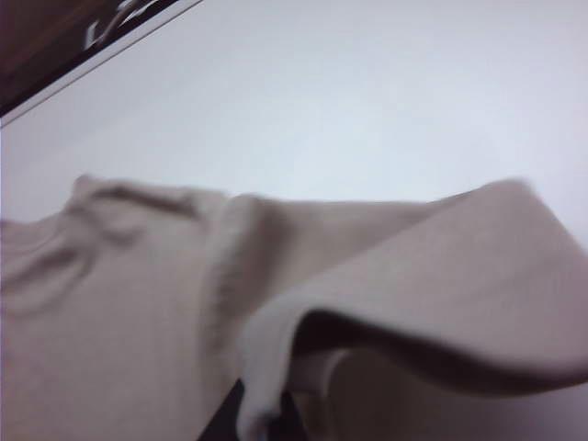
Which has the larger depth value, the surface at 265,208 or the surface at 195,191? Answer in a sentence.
The surface at 195,191 is farther.
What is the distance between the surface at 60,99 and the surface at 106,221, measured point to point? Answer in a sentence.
That's roughly 171 mm.
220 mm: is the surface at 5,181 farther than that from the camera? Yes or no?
yes
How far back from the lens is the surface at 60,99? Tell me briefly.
395 mm or so.
